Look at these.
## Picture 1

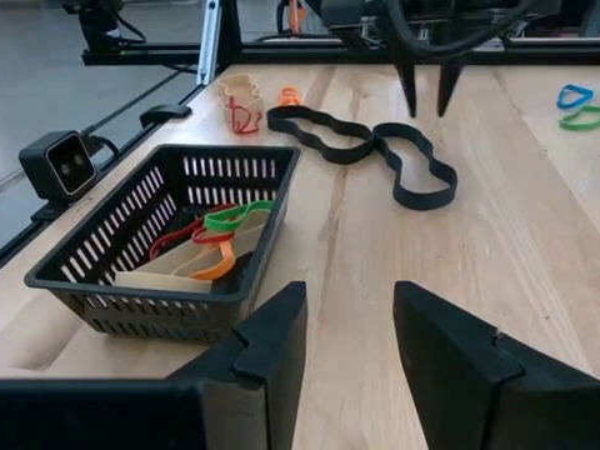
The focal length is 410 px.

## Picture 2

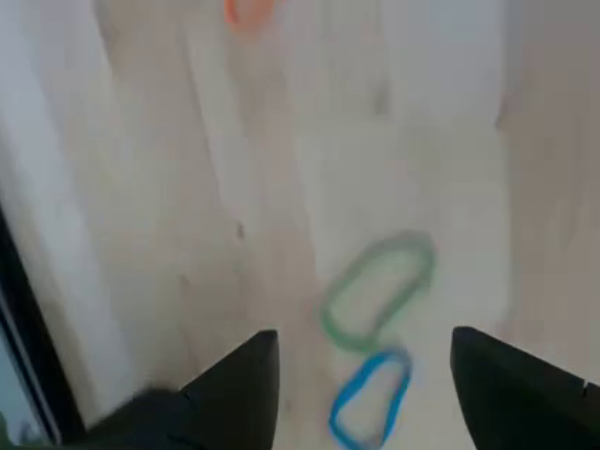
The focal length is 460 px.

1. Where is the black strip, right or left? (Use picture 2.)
Left.
